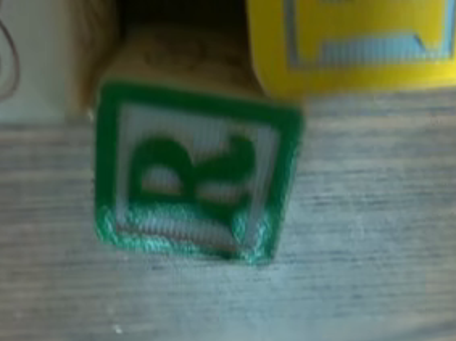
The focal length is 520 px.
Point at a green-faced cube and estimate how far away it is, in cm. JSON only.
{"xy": [197, 142], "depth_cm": 7.6}
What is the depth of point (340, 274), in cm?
13.0
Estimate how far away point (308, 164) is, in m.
0.113
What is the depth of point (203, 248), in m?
0.085
